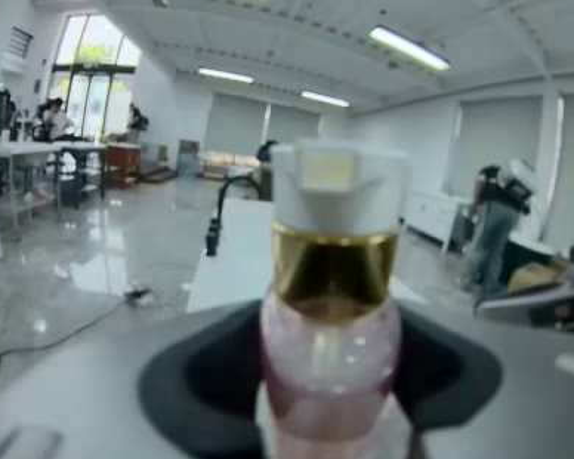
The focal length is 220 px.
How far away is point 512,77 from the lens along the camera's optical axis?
5.514 feet

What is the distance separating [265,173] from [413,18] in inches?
102.38

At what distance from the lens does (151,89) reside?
4339 mm

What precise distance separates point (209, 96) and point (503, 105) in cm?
592.6

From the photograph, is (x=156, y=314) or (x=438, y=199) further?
(x=438, y=199)

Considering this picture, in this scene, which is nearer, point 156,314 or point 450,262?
point 156,314

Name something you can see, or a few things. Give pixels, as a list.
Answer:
- pink bottle (332, 357)

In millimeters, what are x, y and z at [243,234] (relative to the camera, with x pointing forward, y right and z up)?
(1125, -218, -28)

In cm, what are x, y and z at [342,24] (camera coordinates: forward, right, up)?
(211.5, 65.5, 267.5)

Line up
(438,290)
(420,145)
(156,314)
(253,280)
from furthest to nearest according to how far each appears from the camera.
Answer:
(420,145) > (438,290) > (156,314) > (253,280)

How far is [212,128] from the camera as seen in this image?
4868 millimetres

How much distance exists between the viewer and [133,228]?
2.212 meters

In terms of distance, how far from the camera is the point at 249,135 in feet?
16.595

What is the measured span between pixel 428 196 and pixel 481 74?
2.203 meters

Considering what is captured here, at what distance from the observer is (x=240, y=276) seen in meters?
0.761

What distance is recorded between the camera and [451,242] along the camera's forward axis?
2889 mm

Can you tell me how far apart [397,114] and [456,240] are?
321.7cm

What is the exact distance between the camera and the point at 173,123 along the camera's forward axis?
4.696 metres
